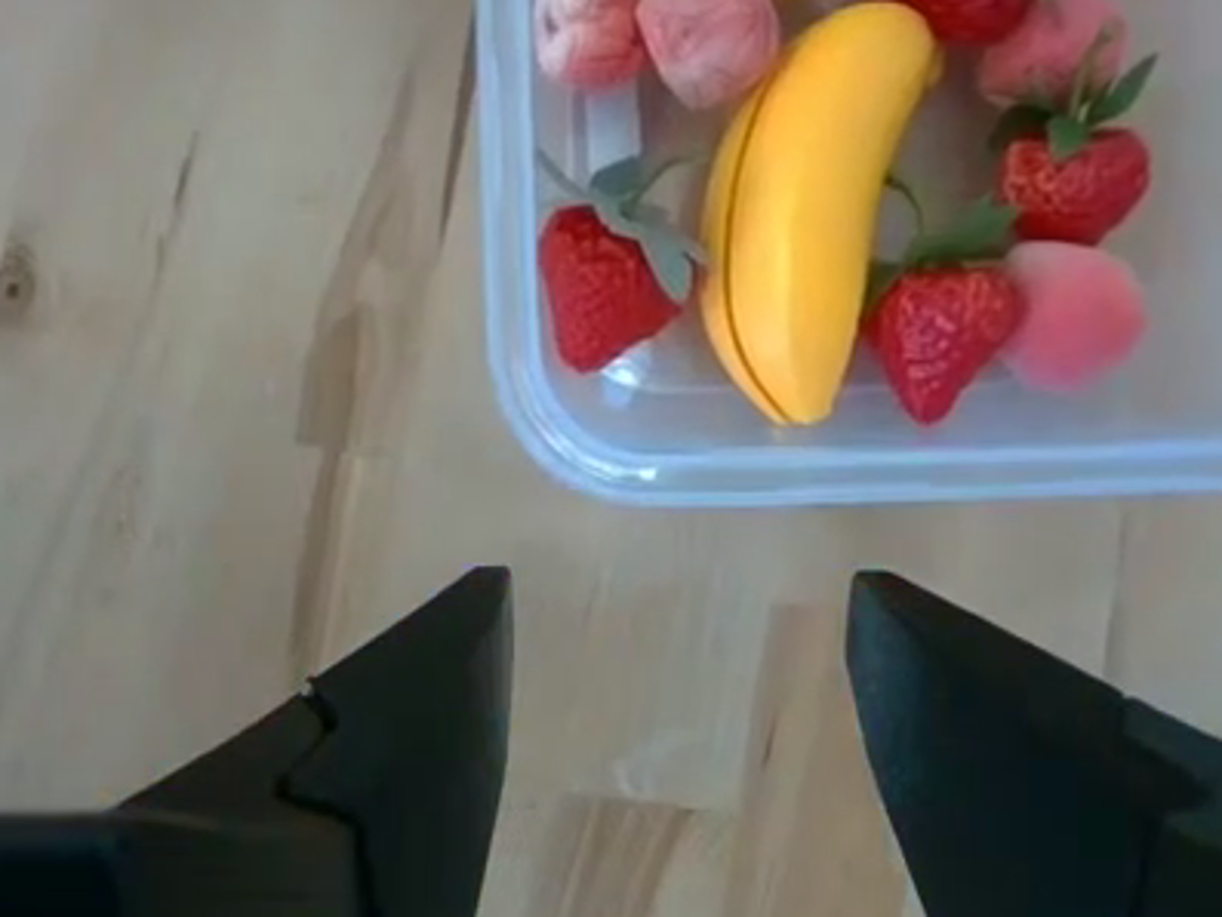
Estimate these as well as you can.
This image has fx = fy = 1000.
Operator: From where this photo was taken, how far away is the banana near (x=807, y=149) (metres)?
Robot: Maybe 0.202 metres.
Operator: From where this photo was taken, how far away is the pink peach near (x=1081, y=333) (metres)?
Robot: Maybe 0.215 metres.
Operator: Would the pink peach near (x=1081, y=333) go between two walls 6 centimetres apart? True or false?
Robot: true
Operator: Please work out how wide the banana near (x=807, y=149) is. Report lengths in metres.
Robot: Somewhere near 0.034 metres.
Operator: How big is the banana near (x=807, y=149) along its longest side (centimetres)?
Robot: Maybe 8.6 centimetres.
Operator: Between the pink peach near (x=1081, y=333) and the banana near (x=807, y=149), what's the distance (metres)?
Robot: Looks like 0.073 metres.
